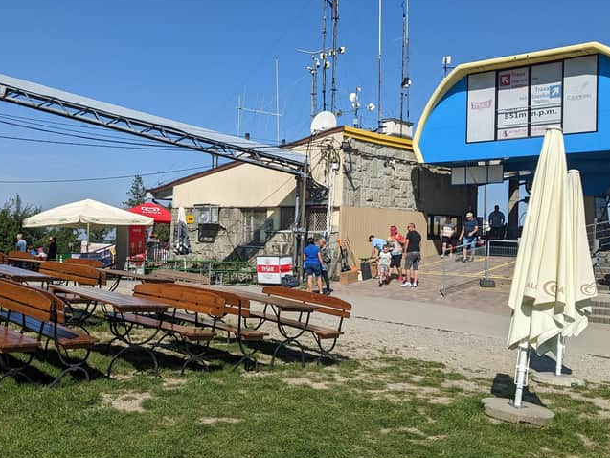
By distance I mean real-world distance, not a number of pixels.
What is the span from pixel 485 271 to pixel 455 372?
1048 centimetres

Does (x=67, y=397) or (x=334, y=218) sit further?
(x=334, y=218)

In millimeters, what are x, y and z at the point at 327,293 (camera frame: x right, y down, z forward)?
(610, 1709, 17235)

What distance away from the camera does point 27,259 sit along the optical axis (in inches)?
516

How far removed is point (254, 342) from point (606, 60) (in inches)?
594

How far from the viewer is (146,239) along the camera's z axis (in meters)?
26.8

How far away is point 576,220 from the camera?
23.3 ft

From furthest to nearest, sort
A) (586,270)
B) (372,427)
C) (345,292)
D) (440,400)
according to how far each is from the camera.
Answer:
(345,292) > (586,270) > (440,400) > (372,427)

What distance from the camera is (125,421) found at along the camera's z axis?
487 cm

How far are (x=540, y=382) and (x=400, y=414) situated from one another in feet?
8.63

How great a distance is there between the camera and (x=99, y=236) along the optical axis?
53.9 metres

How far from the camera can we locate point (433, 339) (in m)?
10.5

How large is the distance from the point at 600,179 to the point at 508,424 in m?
21.0

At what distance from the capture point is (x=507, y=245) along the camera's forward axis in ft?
70.2

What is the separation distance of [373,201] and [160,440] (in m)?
17.9

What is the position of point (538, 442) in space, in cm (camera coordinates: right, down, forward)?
(176, 161, 485)

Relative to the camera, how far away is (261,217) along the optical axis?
2376cm

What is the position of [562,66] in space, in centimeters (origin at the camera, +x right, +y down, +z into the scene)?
(777, -490, 1940)

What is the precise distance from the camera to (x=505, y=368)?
26.8 feet

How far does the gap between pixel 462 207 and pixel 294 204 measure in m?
7.20

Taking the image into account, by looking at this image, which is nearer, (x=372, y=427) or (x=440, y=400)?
(x=372, y=427)

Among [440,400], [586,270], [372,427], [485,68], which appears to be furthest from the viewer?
[485,68]

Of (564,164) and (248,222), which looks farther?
(248,222)
